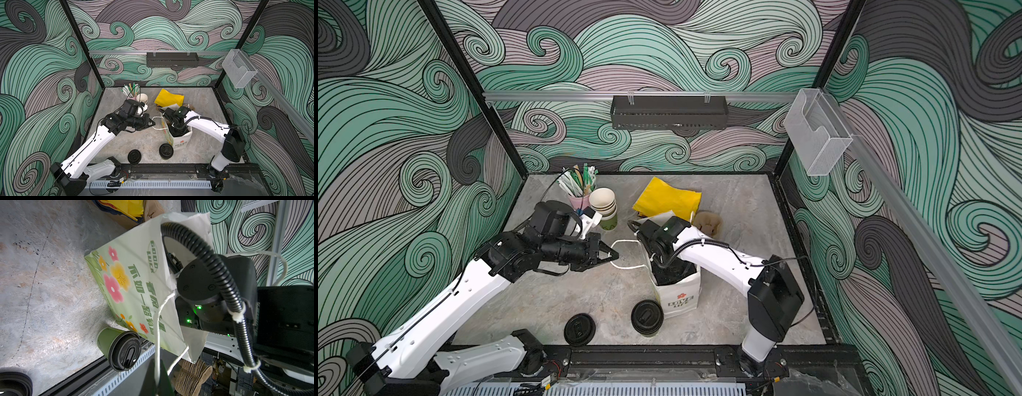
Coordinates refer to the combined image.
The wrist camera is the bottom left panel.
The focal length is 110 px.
Could you work out the distance between point column 207, row 207 and the white flowered paper bag at column 135, row 276?
A: 382 millimeters
B: 707 millimeters
=> B
Are the camera and point column 151, row 245 separated by more than 140 millimeters?
A: Yes
B: No
=> B
How far is point column 170, row 234 from point column 196, row 368?
A: 3269 millimeters
B: 1556 millimeters
C: 6870 millimeters
D: 741 millimeters
=> D
Estimate depth: point column 196, row 368.
A: 646 millimeters
B: 1603 millimeters
C: 1018 millimeters
=> A
I'd like to know which is nearer the camera: the white flowered paper bag at column 135, row 276 or point column 36, row 258.
A: the white flowered paper bag at column 135, row 276
B: point column 36, row 258
=> A
dist point column 36, row 258 to point column 48, row 215?
A: 162 millimeters
B: 88 millimeters
C: 299 millimeters
D: 47 millimeters
=> B
please estimate depth for point column 170, row 234
A: 88 millimeters
B: 26 millimeters
C: 58 millimeters
D: 39 millimeters
=> A
Could you tell me how far apart point column 152, row 280 and point column 151, row 245 really are?
A: 37 millimeters
B: 26 millimeters
C: 17 millimeters
=> A
